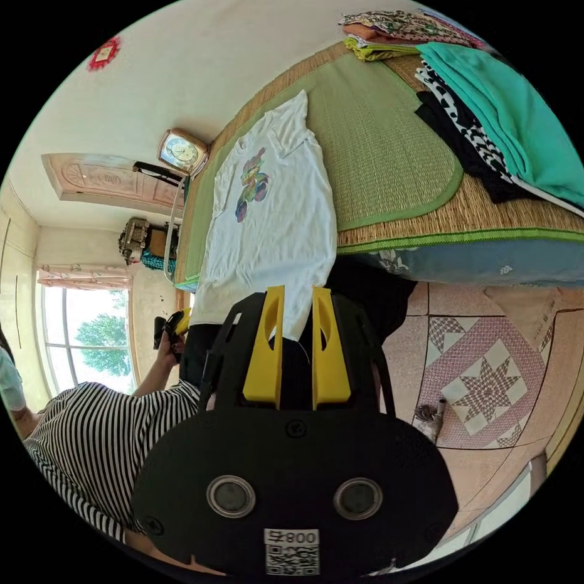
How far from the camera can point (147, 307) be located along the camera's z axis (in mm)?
2632

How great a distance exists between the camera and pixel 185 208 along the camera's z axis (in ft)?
4.04

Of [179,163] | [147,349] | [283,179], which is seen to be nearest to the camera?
[283,179]

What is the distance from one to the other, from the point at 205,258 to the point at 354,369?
2.631 feet

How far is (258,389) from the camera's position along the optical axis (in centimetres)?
6.1

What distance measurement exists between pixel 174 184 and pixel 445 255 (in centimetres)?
212.0

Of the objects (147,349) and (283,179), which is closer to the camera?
(283,179)

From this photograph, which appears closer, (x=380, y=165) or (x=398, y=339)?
(x=380, y=165)

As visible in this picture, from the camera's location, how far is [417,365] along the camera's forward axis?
2.098ft

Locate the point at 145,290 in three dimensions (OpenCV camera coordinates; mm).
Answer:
(-2725, -32, 2606)

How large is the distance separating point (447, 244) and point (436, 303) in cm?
61.4

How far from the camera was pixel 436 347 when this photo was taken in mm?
587

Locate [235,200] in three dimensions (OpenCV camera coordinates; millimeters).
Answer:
(-215, -346, 593)

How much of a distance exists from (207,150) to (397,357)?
5.883 feet

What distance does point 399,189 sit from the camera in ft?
0.71

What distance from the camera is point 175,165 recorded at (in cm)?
107.2

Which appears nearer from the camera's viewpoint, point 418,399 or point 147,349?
point 418,399

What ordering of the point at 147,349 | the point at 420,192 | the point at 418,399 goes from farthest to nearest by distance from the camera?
the point at 147,349, the point at 418,399, the point at 420,192

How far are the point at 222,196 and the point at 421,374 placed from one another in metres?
1.22

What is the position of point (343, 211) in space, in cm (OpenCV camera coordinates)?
(9.1, -14.5, 28.6)

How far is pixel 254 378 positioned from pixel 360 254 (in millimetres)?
262

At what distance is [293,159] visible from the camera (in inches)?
14.91

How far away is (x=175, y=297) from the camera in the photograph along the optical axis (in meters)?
3.07
